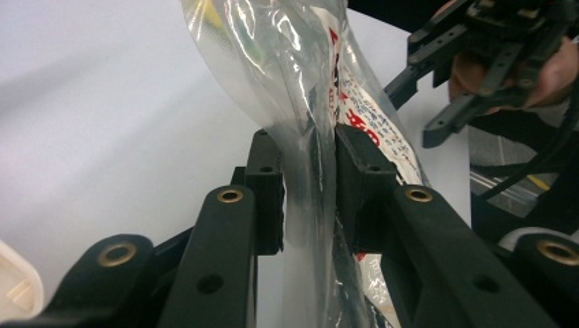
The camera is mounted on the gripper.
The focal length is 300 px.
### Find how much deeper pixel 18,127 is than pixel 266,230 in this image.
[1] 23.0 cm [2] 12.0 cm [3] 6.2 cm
[2]

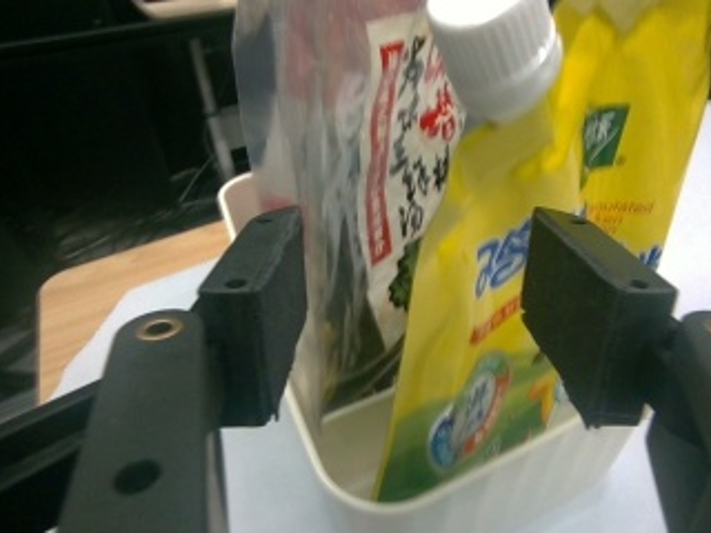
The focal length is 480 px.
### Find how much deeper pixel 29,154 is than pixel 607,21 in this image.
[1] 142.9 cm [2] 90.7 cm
[1]

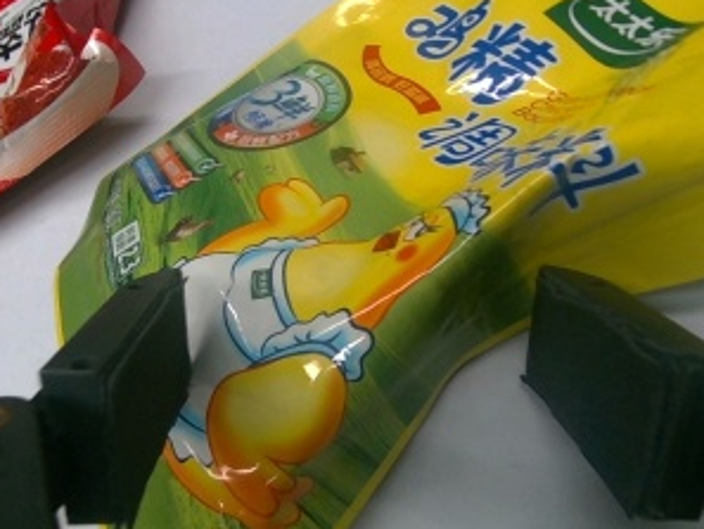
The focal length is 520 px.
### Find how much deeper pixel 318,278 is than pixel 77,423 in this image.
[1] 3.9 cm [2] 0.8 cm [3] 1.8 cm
[1]

